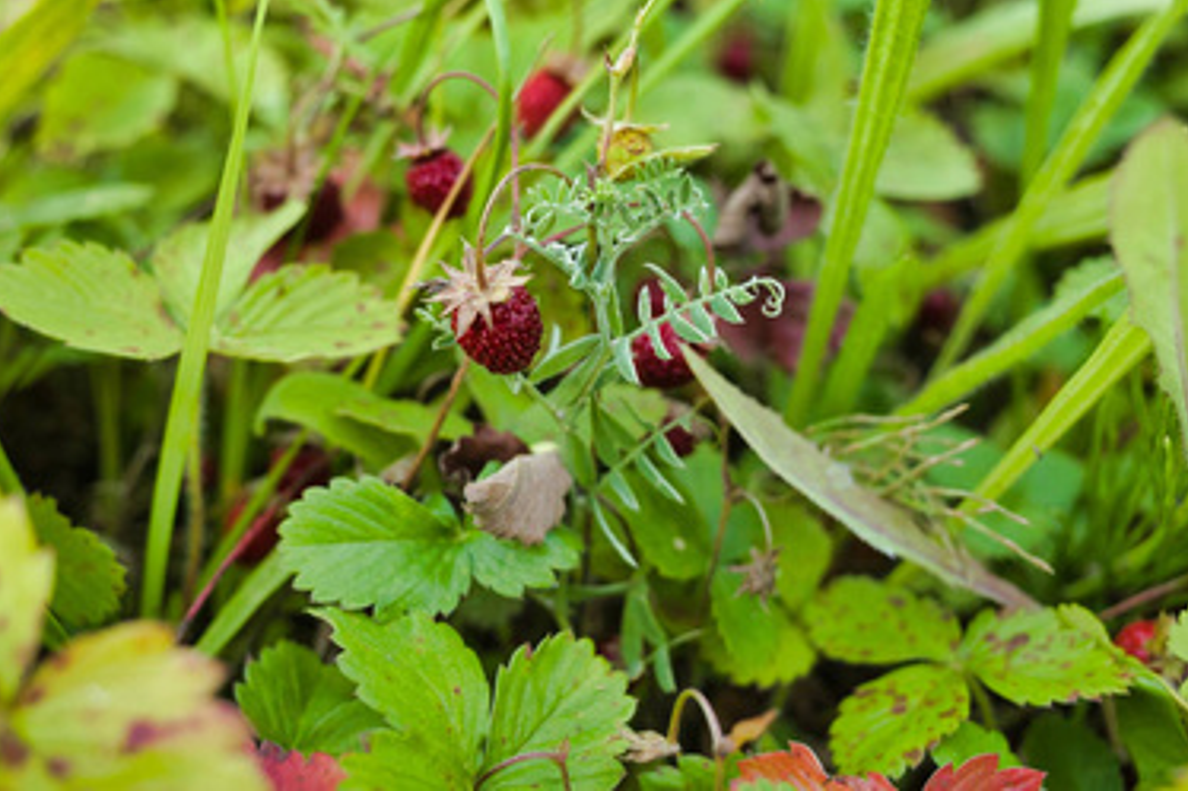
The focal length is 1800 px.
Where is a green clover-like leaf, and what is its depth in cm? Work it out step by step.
Location: (405, 551)
Endpoints: (281, 535), (570, 567)
Span in pixels = √((570 − 281)² + (567 − 535)²) = 291 px
Real span ≈ 4.8 cm
Depth = focal length × real span / span in pixels = 1800 × 4.8 / 291 = 29.7 cm
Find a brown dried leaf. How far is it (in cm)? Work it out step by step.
Location: (522, 500)
Endpoints: (474, 519), (567, 474)
Span in pixels = √((567 − 474)² + (519 − 474)²) = 103 px
Real span ≈ 1.7 cm
Depth = focal length × real span / span in pixels = 1800 × 1.7 / 103 = 29.7 cm
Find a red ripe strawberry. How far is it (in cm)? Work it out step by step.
Location: (493, 316)
Endpoints: (465, 252), (522, 370)
Span in pixels = √((522 − 465)² + (370 − 252)²) = 131 px
Real span ≈ 2.0 cm
Depth = focal length × real span / span in pixels = 1800 × 2.0 / 131 = 27.5 cm
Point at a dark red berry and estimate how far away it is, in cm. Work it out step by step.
Location: (503, 335)
Endpoints: (474, 360), (538, 306)
Span in pixels = √((538 − 474)² + (360 − 306)²) = 84 px
Real span ≈ 1.3 cm
Depth = focal length × real span / span in pixels = 1800 × 1.3 / 84 = 27.9 cm
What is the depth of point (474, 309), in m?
0.277
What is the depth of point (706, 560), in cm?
32.3
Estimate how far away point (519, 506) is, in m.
0.291
